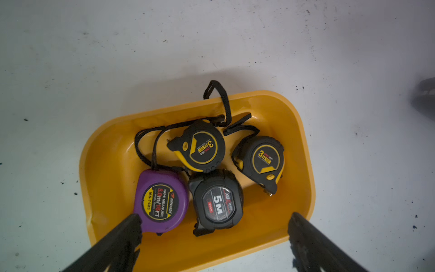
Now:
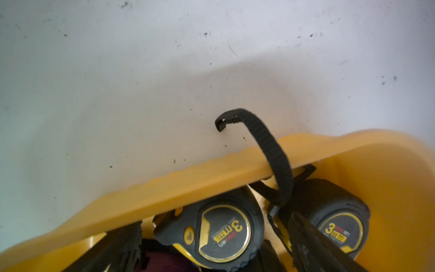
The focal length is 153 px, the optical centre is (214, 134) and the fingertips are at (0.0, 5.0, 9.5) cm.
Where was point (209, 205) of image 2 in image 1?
[197, 130]
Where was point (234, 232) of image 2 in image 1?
[209, 147]
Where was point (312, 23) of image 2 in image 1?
[255, 56]
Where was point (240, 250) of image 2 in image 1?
[211, 158]
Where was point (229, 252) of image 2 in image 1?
[205, 158]
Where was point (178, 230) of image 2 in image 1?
[180, 142]
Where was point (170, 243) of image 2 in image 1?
[174, 150]
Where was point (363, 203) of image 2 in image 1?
[279, 143]
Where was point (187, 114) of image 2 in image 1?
[188, 94]
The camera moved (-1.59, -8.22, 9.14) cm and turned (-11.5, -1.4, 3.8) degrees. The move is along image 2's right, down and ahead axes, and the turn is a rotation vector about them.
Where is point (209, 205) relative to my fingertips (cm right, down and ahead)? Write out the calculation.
Match in image 1: (197, 130)
Lens distortion: small
With the camera's turn undone = (197, 130) rotated by (11.5, 1.4, -3.8) degrees = (199, 100)
Parallax in y = 100 - 205 = -105 px
Pixels from centre = 100 - 134 = -34 px
Depth = (focal length * move down - pixels from centre * move ahead) / parallax = (153 * (-8.22) - (-34) * 9.14) / (-105) = (-1257.66 - (-310.76)) / (-105) = -946.9 / (-105) = 9.0 cm
Right of the camera ≈ -0.3 cm
Down from the camera ≈ 3.9 cm
Offset = (right, down, depth) - fingertips = (-0.3, 3.9, 9.0) - (0.0, 5.0, 9.5) = (-0.3, -1.1, -0.5) cm
Between the fingers? maybe
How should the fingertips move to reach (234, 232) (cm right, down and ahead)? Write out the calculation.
Match in image 1: (209, 147)
Lens distortion: small
With the camera's turn undone = (209, 147) rotated by (11.5, 1.4, -3.8) degrees = (213, 116)
Parallax in y = 116 - 232 = -116 px
Pixels from centre = 116 - 134 = -18 px
Depth = (focal length * move down - pixels from centre * move ahead) / parallax = (153 * (-8.22) - (-18) * 9.14) / (-116) = (-1257.66 - (-164.52)) / (-116) = -1093.14 / (-116) = 9.4 cm
Right of the camera ≈ 1.2 cm
Down from the camera ≈ 5.7 cm
Offset = (right, down, depth) - fingertips = (1.2, 5.7, 9.4) - (0.0, 5.0, 9.5) = (1.2, 0.7, -0.1) cm
Between the fingers? yes
